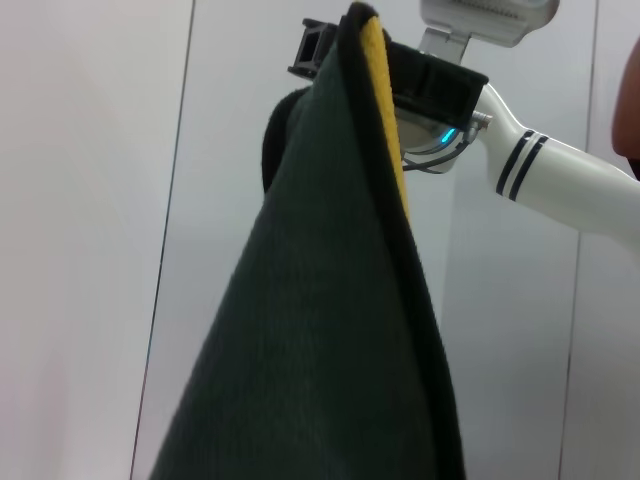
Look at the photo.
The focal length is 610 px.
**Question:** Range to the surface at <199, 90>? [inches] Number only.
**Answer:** 31.9

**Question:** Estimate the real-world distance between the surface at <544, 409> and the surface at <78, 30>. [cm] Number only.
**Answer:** 117.4

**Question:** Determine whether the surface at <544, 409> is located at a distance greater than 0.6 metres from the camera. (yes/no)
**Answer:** Yes

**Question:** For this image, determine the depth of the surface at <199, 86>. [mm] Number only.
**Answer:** 810

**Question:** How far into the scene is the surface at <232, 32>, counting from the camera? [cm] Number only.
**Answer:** 80.6

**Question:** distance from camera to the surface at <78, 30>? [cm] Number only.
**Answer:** 57.9

